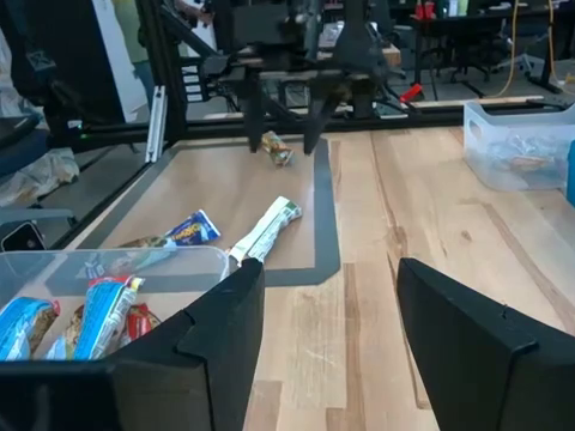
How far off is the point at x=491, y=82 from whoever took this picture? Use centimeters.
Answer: about 484.3 centimeters
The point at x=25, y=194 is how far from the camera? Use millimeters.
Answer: about 2483 millimeters
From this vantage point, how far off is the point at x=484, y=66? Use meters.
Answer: about 4.861 meters
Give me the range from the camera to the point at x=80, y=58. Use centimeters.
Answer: about 257.9 centimeters
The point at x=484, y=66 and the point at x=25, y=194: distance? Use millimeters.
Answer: about 5118 millimeters
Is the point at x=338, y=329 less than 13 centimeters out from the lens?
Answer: no
